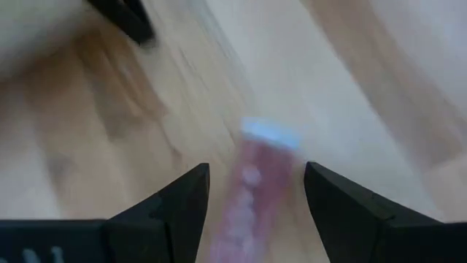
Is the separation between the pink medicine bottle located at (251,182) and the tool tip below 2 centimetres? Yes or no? Yes.
